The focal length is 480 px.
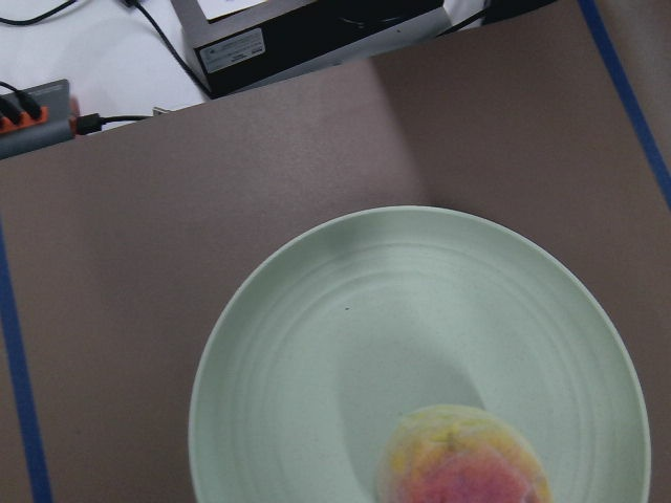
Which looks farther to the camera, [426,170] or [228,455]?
[426,170]

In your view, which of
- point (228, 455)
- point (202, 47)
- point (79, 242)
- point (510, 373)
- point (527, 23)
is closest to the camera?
point (228, 455)

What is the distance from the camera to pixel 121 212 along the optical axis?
0.294 meters

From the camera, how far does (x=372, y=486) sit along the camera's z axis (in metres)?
0.256

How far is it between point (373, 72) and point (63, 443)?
288 millimetres

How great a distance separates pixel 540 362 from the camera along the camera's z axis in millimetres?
268

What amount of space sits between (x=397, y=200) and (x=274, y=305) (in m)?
0.100

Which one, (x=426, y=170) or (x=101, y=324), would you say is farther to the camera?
(x=426, y=170)

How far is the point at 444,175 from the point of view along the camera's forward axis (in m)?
0.303

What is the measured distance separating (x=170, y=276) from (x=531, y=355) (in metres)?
0.212

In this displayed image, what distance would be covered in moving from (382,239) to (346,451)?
117 mm

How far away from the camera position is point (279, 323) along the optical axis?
0.879 feet

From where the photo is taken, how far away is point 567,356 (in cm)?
26.3

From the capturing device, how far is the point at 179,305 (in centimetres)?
28.2

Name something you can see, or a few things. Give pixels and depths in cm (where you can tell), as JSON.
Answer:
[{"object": "peach", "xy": [461, 461]}, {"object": "green plate", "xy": [345, 345], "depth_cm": 27.3}]

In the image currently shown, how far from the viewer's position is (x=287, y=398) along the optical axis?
0.868 feet

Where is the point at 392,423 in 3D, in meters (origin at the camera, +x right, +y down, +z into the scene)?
(0.031, 0.095, 0.264)

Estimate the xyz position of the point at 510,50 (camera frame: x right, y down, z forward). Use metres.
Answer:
(0.117, -0.134, 0.324)
